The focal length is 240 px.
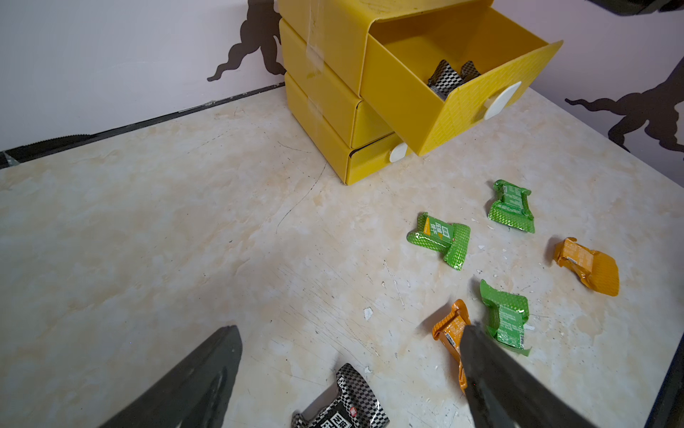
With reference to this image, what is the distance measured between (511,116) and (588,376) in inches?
18.39

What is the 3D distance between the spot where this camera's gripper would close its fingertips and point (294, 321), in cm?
20.9

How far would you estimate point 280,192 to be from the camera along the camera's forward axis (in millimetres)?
370

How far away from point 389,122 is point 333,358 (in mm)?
245

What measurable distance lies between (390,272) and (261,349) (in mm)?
177

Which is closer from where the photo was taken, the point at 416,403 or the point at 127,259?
the point at 416,403

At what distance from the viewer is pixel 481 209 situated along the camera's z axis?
396 mm

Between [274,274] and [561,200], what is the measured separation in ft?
1.65

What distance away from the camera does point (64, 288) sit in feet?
0.90

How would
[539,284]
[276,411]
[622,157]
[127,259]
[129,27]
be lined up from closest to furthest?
[276,411], [127,259], [539,284], [129,27], [622,157]

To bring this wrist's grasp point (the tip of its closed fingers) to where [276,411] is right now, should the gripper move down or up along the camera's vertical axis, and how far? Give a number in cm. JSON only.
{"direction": "down", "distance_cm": 14.2}

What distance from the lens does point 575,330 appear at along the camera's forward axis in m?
0.31

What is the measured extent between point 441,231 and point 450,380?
16.7 cm

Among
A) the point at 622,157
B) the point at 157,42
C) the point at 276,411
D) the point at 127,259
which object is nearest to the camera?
the point at 276,411

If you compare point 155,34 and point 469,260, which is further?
point 155,34

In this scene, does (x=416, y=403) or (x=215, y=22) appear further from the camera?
(x=215, y=22)

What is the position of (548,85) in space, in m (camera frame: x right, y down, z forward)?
(0.557, -0.304, 0.652)

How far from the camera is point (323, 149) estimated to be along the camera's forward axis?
395 mm

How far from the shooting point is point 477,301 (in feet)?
1.04

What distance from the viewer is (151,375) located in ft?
0.79

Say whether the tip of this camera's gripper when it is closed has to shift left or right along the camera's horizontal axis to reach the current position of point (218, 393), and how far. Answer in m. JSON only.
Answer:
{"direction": "left", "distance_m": 0.044}

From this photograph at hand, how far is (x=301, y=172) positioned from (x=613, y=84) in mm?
747

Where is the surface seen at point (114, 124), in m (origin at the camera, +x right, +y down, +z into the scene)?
(-0.405, -0.131, 0.419)

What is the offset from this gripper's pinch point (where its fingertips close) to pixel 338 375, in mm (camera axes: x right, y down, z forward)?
(-7, 117, 154)

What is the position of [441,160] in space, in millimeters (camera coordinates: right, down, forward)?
(181, -77, 446)

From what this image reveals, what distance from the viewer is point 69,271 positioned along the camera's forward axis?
0.926ft

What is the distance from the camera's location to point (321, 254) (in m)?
0.33
